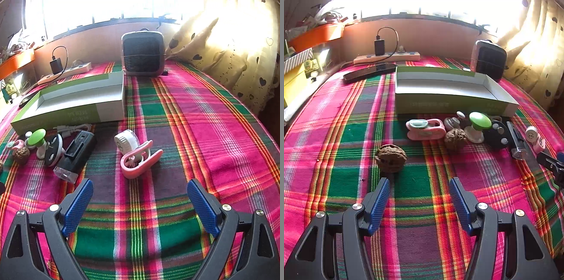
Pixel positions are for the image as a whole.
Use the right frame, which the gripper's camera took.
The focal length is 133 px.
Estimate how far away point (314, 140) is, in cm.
15.7
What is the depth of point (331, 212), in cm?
10.1
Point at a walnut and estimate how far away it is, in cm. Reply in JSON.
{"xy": [390, 157], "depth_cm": 12.1}
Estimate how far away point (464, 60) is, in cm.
54.9
